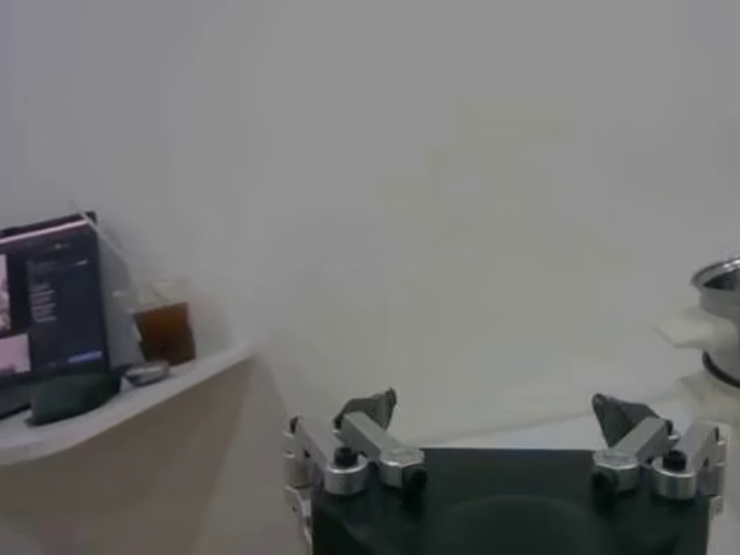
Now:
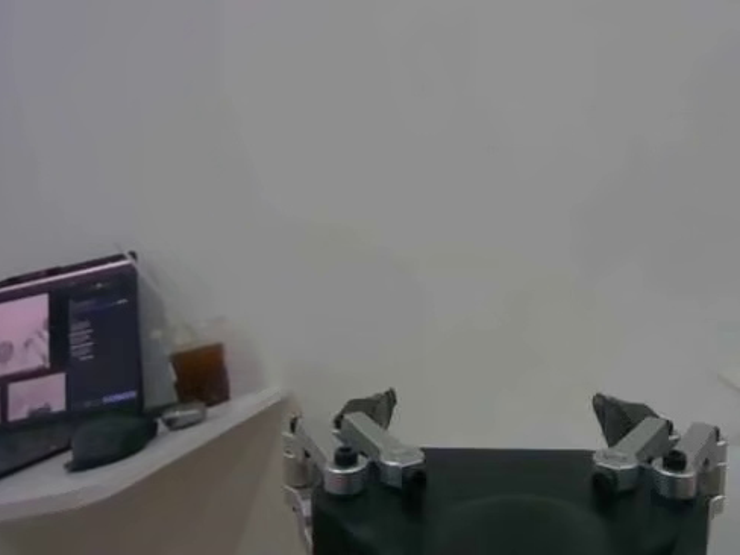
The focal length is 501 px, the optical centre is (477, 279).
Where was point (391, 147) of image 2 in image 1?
[352, 106]
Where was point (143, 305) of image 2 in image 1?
[104, 265]
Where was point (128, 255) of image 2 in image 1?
[85, 215]
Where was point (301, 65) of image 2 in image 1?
[257, 20]
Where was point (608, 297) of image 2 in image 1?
[567, 257]
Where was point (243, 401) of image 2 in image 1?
[208, 359]
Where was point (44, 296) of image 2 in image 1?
[1, 257]
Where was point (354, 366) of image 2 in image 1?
[319, 325]
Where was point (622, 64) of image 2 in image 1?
[583, 22]
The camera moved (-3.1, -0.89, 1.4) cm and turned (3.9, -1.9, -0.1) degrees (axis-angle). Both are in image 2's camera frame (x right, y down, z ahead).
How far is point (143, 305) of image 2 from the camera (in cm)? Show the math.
In image 1: (104, 265)
Lens distortion: small
Corrected for the turn = (104, 265) rotated by (-3.9, 1.9, 0.1) degrees = (129, 298)
Shift in x = 129 - 143 = -14 px
Pixels from centre = 129 - 477 = -348 px
Depth = (focal length · move right - pixels from centre · move ahead) / shift = (501 · (-3.1) - (-348) · 1.4) / (-14) = (-1553.1 - (-487.2)) / (-14) = -1065.9 / (-14) = 76.1 cm
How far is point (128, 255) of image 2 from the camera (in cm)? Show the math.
In image 1: (85, 215)
Lens distortion: small
Corrected for the turn = (85, 215) rotated by (-3.9, 1.9, 0.1) degrees = (114, 250)
Shift in x = 114 - 128 = -14 px
Pixels from centre = 114 - 477 = -363 px
Depth = (focal length · move right - pixels from centre · move ahead) / shift = (501 · (-3.1) - (-363) · 1.4) / (-14) = (-1553.1 - (-508.2)) / (-14) = -1044.9 / (-14) = 74.6 cm
